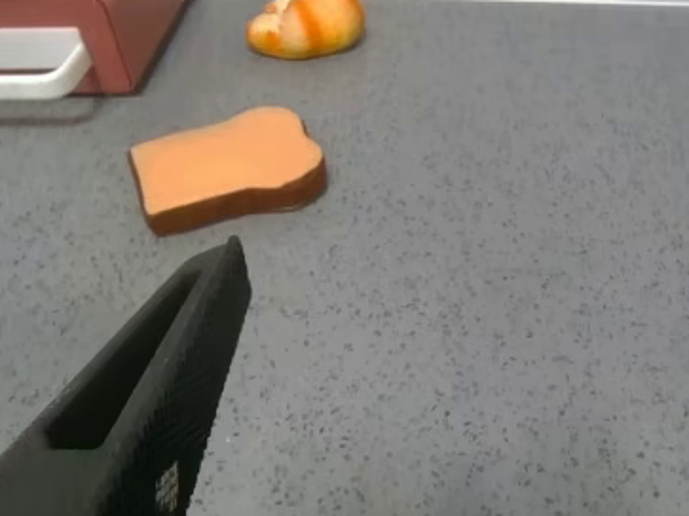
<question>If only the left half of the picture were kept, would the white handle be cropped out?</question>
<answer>No</answer>
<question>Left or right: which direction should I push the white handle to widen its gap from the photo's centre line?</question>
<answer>Left</answer>
